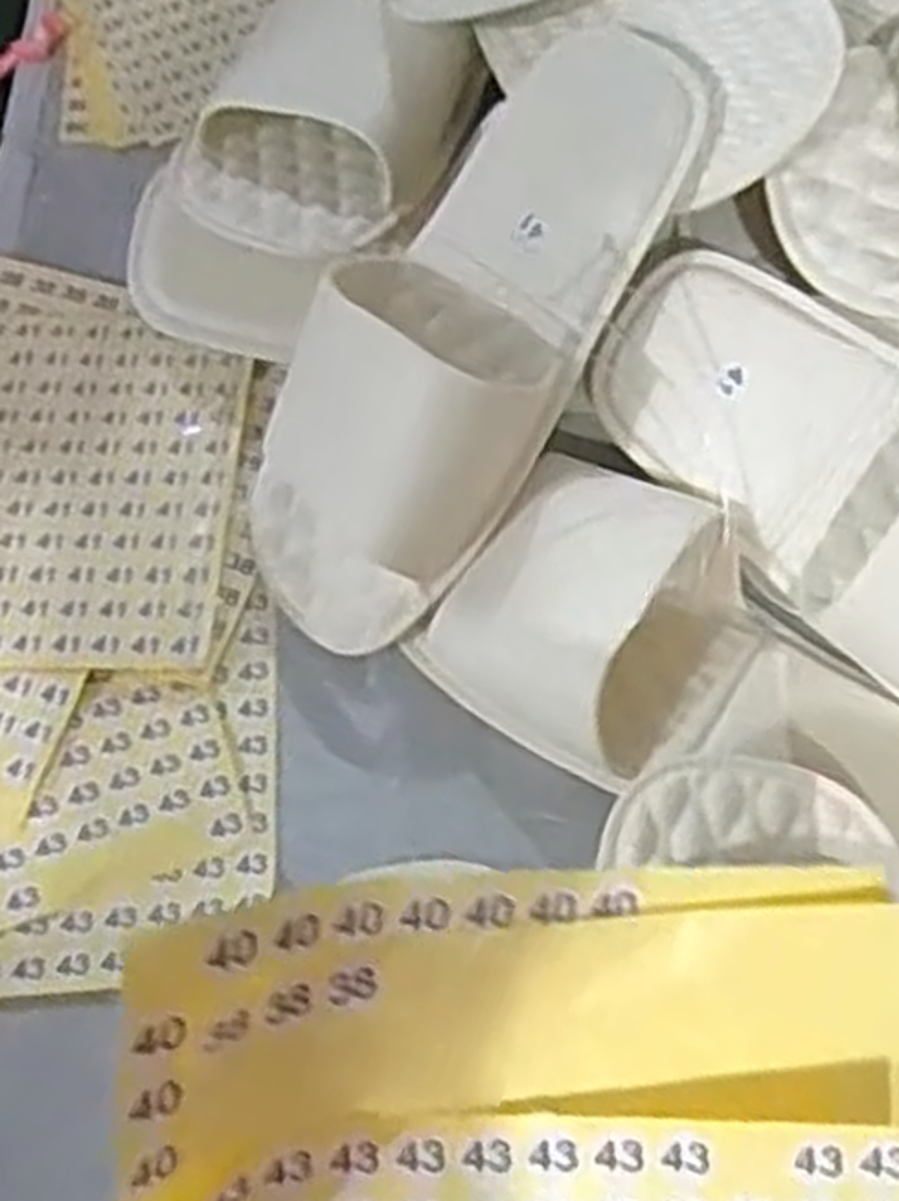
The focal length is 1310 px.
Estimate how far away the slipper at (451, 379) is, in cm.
44.8
